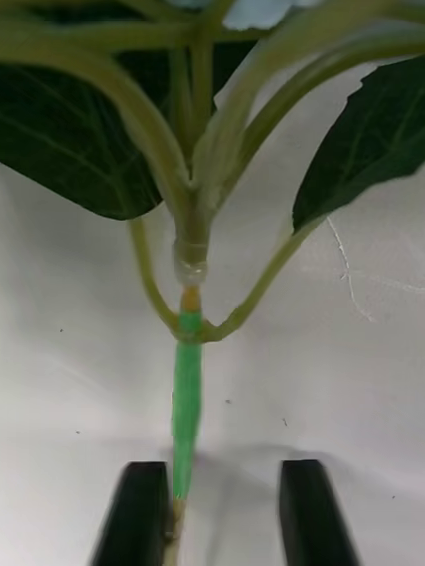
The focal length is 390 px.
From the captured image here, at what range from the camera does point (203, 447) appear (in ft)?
0.359

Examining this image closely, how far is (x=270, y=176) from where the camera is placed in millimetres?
76

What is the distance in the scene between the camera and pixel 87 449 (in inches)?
4.64

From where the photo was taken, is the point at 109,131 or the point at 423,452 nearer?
the point at 109,131

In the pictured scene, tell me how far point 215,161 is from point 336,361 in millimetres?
53

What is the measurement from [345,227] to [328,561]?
0.063 meters

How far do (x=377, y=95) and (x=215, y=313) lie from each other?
0.055m

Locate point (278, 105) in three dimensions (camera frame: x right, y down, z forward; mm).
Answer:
(12, -32, 69)

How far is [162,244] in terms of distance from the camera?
0.274 feet

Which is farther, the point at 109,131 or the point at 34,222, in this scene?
the point at 34,222

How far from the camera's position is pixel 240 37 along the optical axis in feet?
0.209

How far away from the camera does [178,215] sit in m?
0.078

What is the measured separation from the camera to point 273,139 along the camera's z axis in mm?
72

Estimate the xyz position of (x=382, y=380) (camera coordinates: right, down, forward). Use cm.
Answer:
(4.0, 2.3, 9.2)

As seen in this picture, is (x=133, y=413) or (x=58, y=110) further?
(x=133, y=413)

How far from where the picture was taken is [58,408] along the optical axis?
0.113 metres

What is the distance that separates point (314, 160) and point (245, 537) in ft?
0.369
